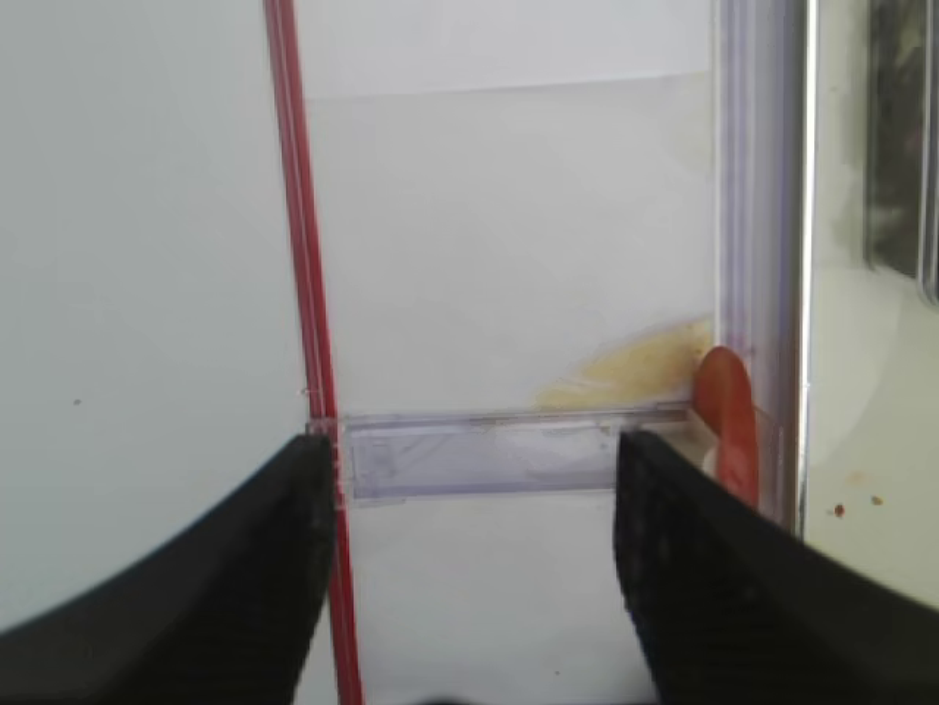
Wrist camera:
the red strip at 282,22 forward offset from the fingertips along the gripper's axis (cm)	19
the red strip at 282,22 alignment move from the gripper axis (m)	0.07 to the left / 0.07 up
